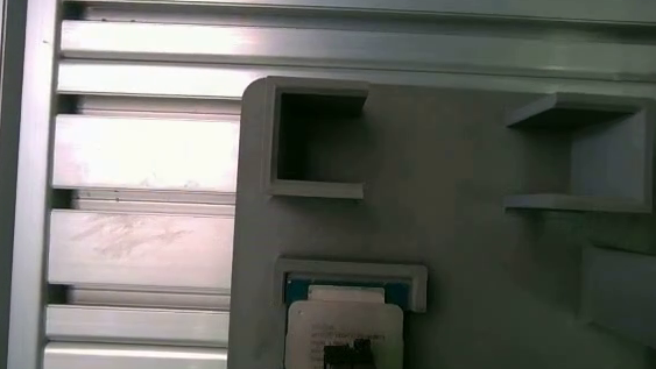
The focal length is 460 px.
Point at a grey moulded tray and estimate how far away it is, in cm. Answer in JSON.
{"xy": [607, 130], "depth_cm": 16.4}
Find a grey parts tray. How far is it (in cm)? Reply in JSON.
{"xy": [436, 161], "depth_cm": 18.7}
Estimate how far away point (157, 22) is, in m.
0.196
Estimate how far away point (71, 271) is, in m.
0.192
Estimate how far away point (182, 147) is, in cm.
19.3
